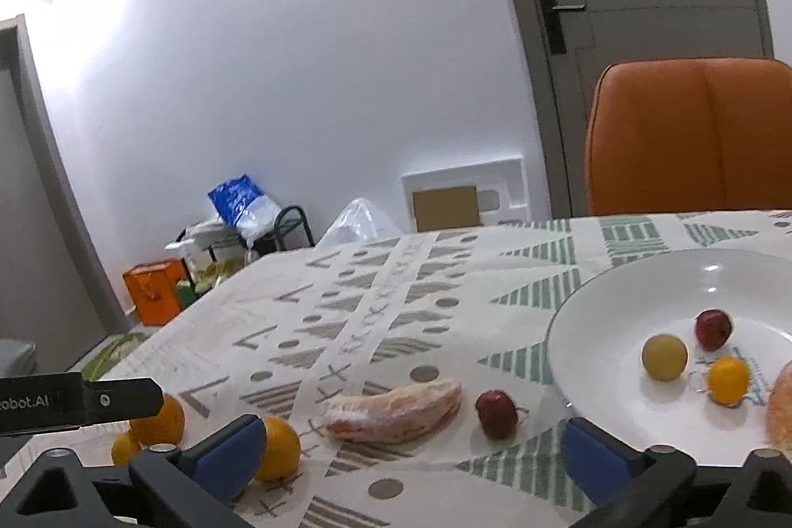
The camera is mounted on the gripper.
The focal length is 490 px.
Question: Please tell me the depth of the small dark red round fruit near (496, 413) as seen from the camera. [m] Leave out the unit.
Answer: 0.249

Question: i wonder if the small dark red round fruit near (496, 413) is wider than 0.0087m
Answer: yes

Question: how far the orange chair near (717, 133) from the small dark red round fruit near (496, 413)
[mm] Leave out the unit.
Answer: 655

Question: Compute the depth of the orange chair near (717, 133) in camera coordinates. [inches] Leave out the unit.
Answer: 24.3

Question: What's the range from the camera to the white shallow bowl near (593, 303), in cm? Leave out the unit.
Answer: 28.9

